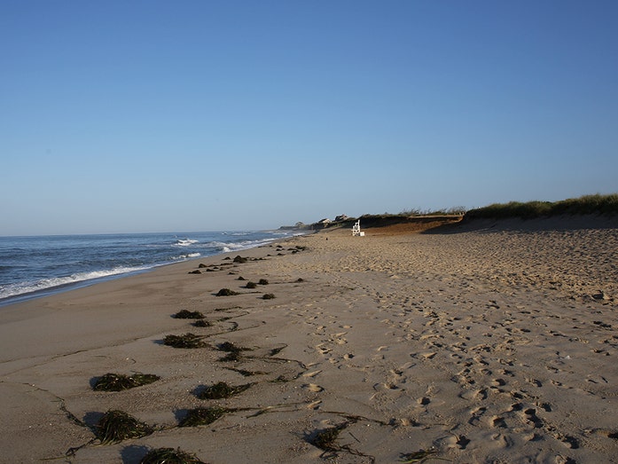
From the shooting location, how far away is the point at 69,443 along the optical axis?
379 cm

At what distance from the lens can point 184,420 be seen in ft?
13.6

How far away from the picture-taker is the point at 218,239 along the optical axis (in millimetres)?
68146

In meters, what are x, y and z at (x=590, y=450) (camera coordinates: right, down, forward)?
(2.10, 1.64, 3.64)

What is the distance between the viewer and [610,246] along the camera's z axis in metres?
16.7

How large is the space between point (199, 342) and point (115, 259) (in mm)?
24754

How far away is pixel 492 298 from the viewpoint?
974 centimetres

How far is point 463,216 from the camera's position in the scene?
132 ft

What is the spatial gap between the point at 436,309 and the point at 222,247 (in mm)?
34819

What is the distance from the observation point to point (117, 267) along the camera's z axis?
76.2 feet

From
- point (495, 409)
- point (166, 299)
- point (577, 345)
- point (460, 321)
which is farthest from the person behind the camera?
point (166, 299)

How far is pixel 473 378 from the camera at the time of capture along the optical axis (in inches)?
203

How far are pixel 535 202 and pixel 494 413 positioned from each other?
97.7ft

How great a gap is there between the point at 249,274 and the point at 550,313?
32.7 feet

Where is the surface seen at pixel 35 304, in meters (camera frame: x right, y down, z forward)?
(-6.96, 1.86, 11.14)

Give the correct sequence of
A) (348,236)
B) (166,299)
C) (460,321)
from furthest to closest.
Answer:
(348,236), (166,299), (460,321)

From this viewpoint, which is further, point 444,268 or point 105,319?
point 444,268

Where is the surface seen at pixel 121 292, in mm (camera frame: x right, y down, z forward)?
(-5366, 1732, 12731)

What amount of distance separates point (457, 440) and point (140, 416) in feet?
9.37

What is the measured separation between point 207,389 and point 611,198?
25151 millimetres

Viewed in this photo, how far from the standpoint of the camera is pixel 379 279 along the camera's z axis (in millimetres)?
13006

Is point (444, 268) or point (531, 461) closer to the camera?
point (531, 461)

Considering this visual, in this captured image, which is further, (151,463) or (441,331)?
(441,331)
